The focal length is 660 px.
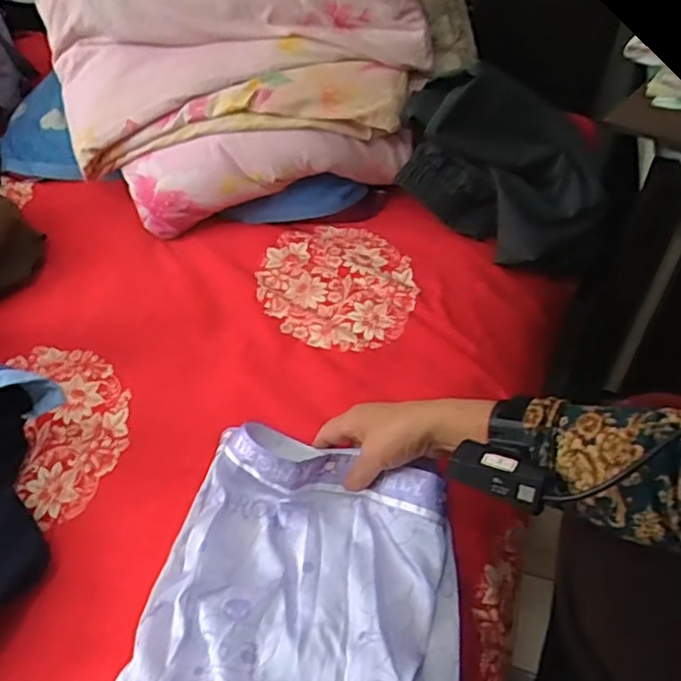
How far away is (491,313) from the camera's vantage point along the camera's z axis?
786 mm

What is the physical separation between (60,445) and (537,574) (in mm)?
640

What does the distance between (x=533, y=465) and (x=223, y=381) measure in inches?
14.18

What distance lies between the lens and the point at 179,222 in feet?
2.862

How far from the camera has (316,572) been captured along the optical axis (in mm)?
551

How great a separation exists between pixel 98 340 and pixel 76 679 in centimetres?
36.0

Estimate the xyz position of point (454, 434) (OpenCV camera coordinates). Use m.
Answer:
(0.092, 0.076, 0.531)

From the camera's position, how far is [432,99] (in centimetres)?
81.4

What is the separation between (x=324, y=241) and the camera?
2.871 feet

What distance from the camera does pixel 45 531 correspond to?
1.974 ft

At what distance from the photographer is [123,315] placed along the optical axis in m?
0.762

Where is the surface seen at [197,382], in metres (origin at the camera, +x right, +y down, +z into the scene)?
(-0.154, 0.046, 0.709)

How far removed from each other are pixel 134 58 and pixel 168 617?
696 millimetres

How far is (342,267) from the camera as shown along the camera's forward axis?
0.833 m

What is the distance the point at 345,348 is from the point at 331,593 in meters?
0.289

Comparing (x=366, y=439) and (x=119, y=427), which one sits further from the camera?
(x=119, y=427)

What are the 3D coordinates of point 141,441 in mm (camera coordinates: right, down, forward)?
(-203, 104, 670)

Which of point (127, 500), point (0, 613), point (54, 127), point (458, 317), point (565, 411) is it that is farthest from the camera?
point (54, 127)

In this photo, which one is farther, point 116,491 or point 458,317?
point 458,317

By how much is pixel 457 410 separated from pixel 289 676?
242 millimetres

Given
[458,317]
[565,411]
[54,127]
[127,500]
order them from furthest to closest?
1. [54,127]
2. [458,317]
3. [127,500]
4. [565,411]

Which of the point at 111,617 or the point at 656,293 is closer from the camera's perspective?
the point at 111,617

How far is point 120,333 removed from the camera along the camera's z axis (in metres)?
0.749
